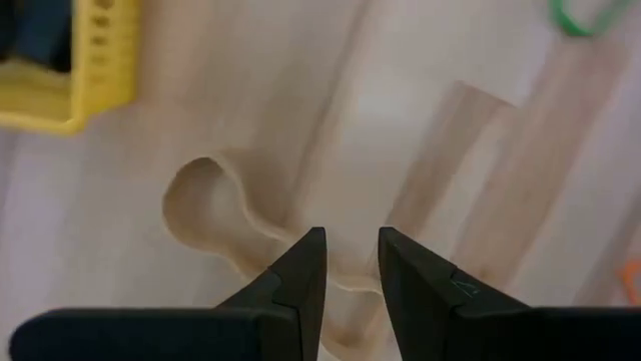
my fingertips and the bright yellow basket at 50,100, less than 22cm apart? Yes.
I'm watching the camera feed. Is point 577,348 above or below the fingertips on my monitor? Below.
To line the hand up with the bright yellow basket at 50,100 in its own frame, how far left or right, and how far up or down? 12.1cm left; 4.2cm up.
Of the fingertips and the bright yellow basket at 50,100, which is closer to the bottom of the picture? The fingertips.
